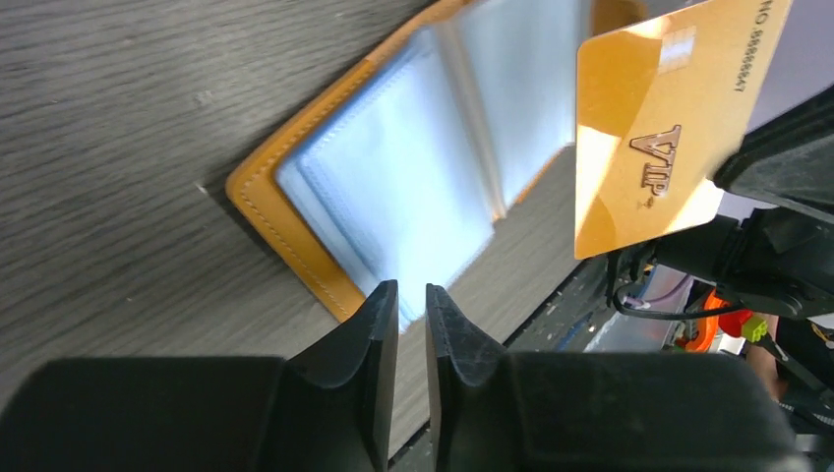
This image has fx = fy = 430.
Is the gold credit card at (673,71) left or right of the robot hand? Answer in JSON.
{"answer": "right"}
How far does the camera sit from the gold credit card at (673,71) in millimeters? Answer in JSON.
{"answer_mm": 111}
